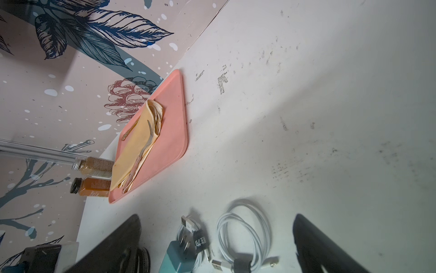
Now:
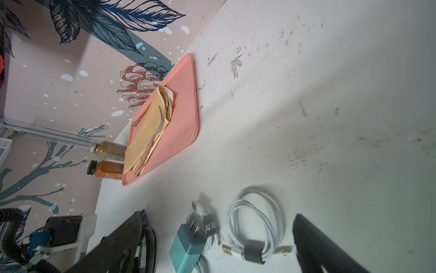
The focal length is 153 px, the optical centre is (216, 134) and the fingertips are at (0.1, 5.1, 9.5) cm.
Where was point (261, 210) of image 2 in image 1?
[248, 222]
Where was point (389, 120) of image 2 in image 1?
[357, 133]
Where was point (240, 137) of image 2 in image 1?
[227, 151]
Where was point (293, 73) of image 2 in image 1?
[274, 90]
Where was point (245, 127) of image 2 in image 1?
[232, 140]
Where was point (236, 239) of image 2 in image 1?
[226, 254]
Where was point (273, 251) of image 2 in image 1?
[261, 263]
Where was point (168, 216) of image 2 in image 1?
[157, 233]
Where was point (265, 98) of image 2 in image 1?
[250, 113]
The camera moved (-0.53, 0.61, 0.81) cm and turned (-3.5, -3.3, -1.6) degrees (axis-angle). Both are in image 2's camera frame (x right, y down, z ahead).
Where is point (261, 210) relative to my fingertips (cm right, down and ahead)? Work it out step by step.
Same point in image 1: (248, 222)
Lens distortion: small
Without the rotation = (248, 222) rotated by (3.5, 3.3, 1.6) degrees = (254, 212)
Parallax in x = 254 − 261 = -7 px, too small to triangulate
Estimated depth ≈ 19.1 cm
Right of the camera ≈ 5.6 cm
Down from the camera ≈ 8.7 cm
Offset = (right, down, depth) − fingertips = (5.6, 8.7, 19.1) − (0.1, 5.1, 9.5) = (5.5, 3.6, 9.6) cm
Is that point where the fingertips would close? no
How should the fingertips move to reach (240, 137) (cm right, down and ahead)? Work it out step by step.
Same point in image 1: (227, 151)
Lens distortion: small
Without the rotation = (227, 151) rotated by (3.5, 3.3, 1.6) degrees = (235, 142)
Parallax in x = 235 − 240 = -5 px, too small to triangulate
Estimated depth ≈ 24.3 cm
Right of the camera = (x − centre x) × depth ÷ focal length = (240 − 216) × 24.3 ÷ 153 = 3.8 cm
Down from the camera = (y − centre y) × depth ÷ focal length = (137 − 134) × 24.3 ÷ 153 = 0.5 cm
Offset = (right, down, depth) − fingertips = (3.8, 0.5, 24.3) − (0.1, 5.1, 9.5) = (3.7, -4.6, 14.8) cm
Is that point where the fingertips would close? no
